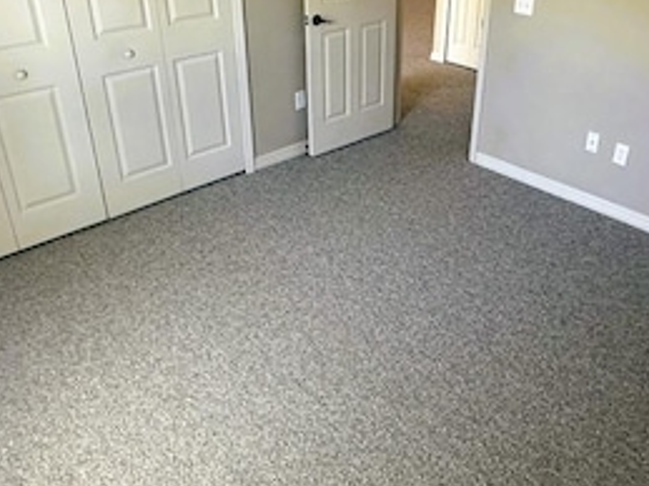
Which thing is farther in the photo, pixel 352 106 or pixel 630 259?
pixel 352 106

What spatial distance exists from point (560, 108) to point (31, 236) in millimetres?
2822

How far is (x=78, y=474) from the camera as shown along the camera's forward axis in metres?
2.22

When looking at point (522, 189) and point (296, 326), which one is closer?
point (296, 326)

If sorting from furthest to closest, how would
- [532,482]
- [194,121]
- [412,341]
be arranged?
[194,121]
[412,341]
[532,482]

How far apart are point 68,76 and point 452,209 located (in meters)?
2.05

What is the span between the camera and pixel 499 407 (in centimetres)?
235

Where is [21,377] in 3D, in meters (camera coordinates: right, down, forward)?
(-1.10, 0.47, 2.60)

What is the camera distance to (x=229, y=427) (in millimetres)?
2349

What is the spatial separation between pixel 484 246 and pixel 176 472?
179 centimetres

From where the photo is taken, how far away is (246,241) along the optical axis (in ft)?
11.0

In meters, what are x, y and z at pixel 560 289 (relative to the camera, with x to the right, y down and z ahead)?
(1.10, 0.20, 2.93)

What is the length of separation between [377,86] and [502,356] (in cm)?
231

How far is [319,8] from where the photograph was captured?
3.72 metres

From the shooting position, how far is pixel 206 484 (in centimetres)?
216

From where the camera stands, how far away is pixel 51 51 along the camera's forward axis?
119 inches

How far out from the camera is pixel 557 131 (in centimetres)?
352

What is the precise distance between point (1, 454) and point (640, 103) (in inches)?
122

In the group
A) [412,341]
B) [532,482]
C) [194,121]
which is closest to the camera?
[532,482]

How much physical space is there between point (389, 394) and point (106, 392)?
1.02 meters

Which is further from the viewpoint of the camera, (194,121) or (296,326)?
(194,121)

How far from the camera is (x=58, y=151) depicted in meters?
3.26

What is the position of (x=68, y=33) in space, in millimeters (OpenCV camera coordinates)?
(-1161, -986, 3045)
